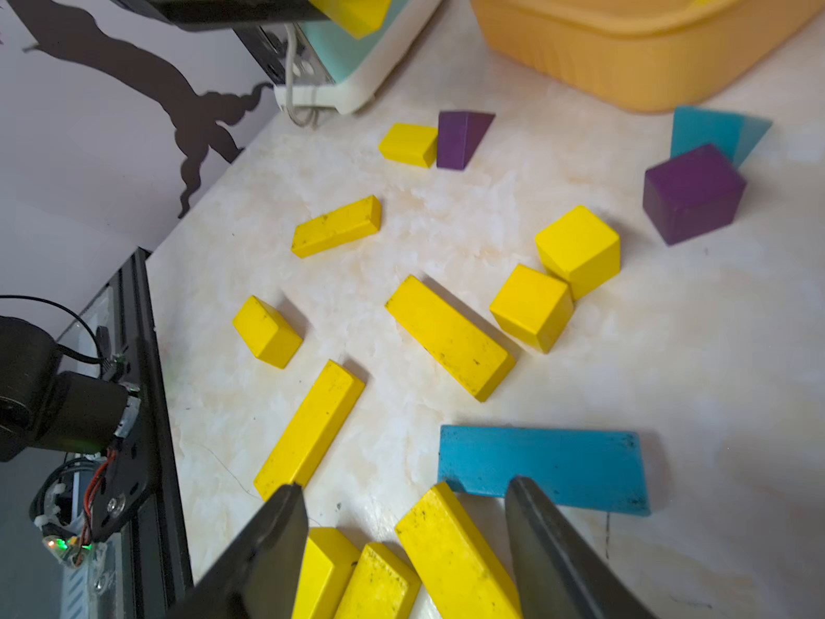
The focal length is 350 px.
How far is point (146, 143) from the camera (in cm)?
51.3
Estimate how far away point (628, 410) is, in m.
0.17
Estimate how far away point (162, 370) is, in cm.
37.6
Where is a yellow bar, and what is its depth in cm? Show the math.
Pixel: (458, 560)
Opposite edges: (425, 588), (490, 549)
Apparent span = √((490 − 425)² + (588 − 549)²) = 76 px
True span ≈ 3.3 cm
Depth = focal length × true span / apparent span = 350 × 3.3 / 76 = 15.2 cm
